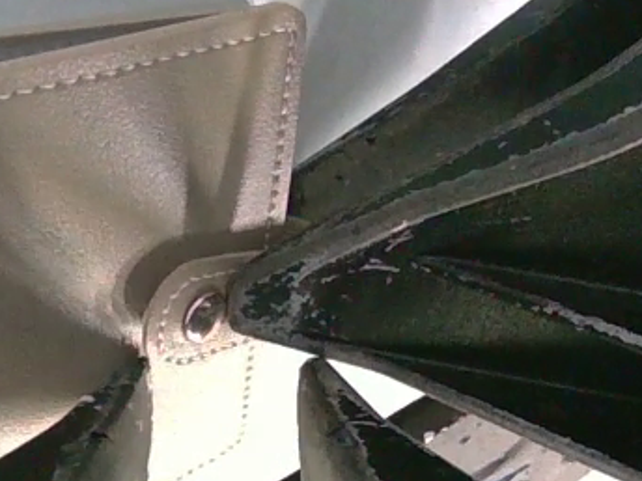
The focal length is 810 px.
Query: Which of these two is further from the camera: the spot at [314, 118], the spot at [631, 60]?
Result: the spot at [314, 118]
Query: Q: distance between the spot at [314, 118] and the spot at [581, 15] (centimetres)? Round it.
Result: about 5 centimetres
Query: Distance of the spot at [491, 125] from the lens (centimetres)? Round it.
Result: about 15 centimetres
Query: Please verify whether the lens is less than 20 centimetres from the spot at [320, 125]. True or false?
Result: true
